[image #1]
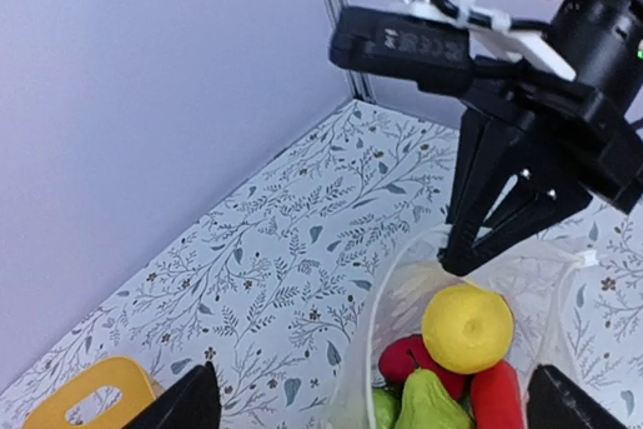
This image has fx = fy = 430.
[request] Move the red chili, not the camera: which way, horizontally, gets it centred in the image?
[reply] left
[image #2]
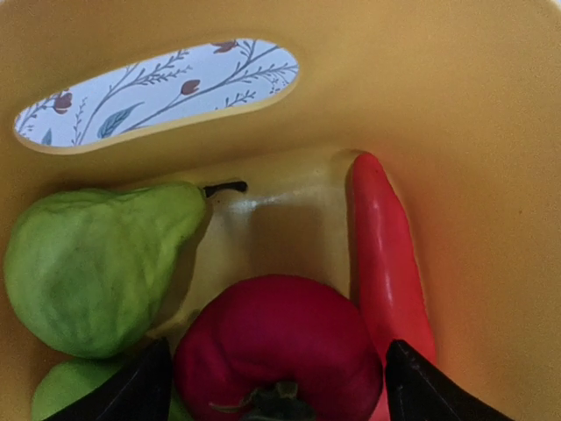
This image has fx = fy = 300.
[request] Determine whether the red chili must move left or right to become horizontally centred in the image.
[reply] left
